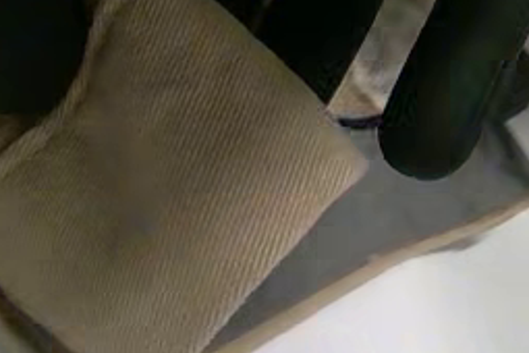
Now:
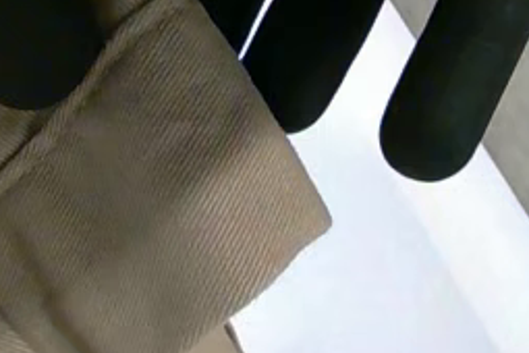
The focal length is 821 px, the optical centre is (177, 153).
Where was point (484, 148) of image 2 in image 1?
out of view
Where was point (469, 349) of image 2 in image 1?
out of view
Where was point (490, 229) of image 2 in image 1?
out of view
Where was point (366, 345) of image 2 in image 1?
out of view
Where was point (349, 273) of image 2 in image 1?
out of view
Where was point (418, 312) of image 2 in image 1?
out of view
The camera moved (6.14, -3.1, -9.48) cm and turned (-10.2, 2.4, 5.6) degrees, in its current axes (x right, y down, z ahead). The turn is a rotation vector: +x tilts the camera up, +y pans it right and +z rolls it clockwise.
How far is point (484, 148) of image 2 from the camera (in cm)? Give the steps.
Same point in image 1: out of view, so can't triangulate
Depth by eye ~ 63.3 cm
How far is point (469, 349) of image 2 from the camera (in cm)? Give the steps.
Same point in image 1: out of view, so can't triangulate
Depth by eye ~ 45.3 cm
